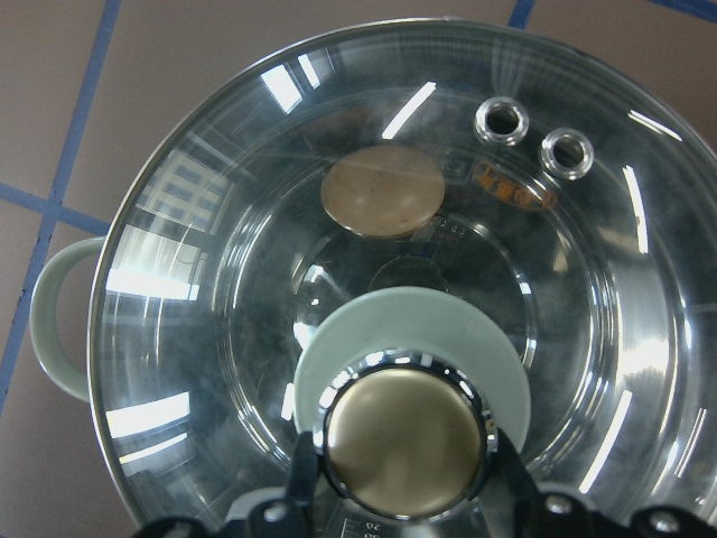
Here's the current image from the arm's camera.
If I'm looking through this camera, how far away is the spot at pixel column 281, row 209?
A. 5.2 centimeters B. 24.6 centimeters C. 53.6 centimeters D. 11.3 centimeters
B
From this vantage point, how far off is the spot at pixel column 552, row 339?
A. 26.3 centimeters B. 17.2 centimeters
A
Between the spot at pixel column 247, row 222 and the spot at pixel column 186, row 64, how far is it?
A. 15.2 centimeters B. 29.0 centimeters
A
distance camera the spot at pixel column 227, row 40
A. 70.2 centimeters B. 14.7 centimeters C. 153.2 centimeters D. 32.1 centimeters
D
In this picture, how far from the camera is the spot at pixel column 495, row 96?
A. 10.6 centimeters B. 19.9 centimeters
B
